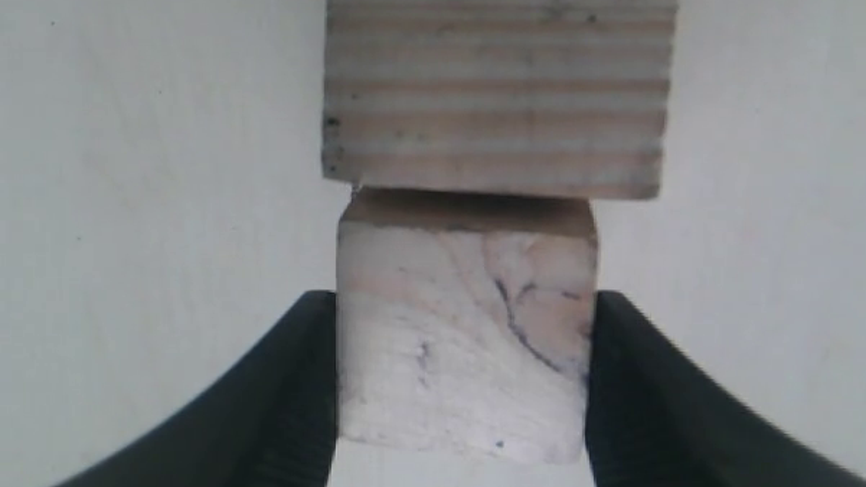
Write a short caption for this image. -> Gripper holding a scuffed block
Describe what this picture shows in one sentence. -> Two dark gripper fingers hold a pale, scuffed block with pinkish marks and a dark crack-like line, right next to a striped block on a light, speckled surface.
Measure how far the smallest cube located at (466, 347) is from the gripper's fingertips. -> About 1.1 in
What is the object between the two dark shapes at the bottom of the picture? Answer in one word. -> Block
